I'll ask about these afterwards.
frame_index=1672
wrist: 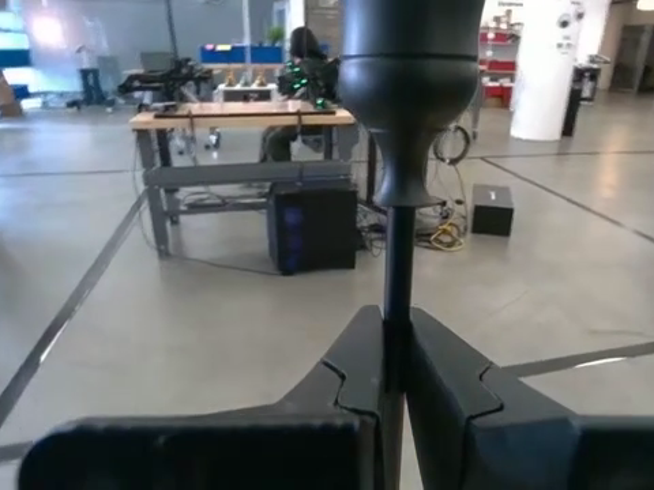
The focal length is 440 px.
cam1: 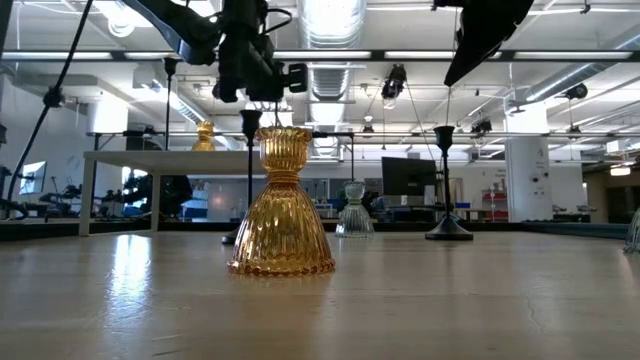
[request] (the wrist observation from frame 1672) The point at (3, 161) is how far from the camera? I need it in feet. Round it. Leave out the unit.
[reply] 15
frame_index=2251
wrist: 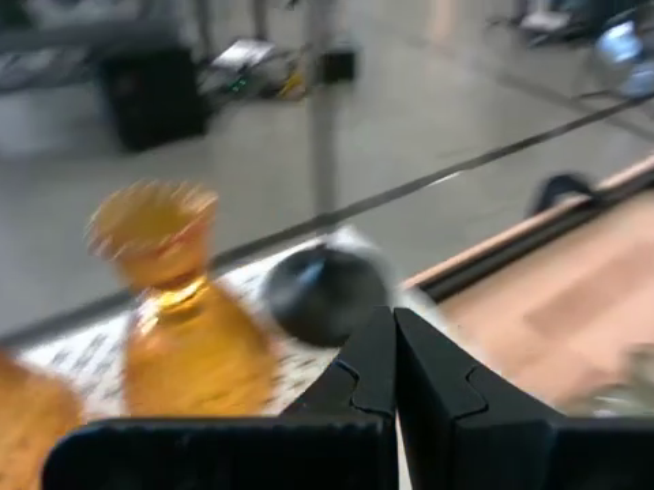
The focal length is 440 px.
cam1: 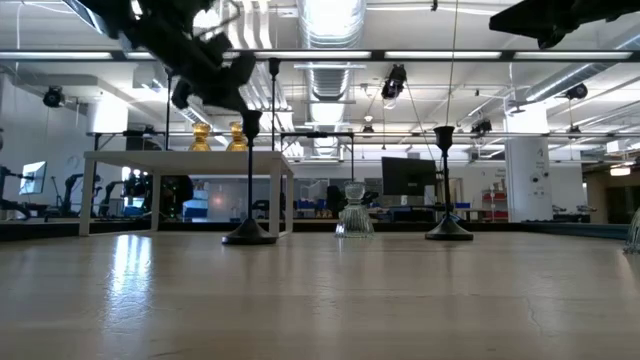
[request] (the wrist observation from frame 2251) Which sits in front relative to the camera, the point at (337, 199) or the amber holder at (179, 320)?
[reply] amber holder at (179, 320)
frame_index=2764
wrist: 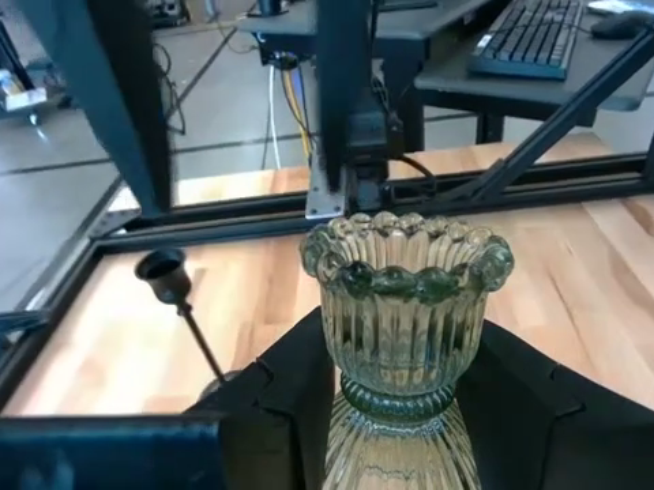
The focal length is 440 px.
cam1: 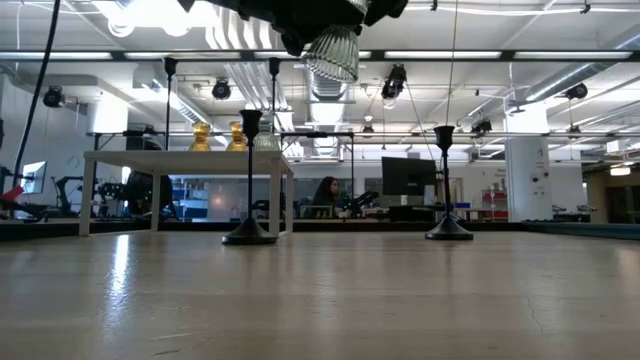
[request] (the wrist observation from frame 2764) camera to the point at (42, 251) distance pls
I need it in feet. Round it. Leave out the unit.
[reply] 7
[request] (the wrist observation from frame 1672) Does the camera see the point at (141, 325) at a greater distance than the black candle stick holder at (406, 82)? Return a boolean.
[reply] true
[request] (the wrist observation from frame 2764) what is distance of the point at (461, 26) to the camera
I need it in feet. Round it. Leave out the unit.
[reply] 3
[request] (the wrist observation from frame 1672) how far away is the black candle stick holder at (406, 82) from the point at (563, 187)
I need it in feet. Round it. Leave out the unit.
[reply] 15
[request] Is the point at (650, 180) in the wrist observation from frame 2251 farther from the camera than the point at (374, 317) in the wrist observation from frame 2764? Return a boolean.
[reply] true
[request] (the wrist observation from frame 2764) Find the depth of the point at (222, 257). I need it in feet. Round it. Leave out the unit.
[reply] 2
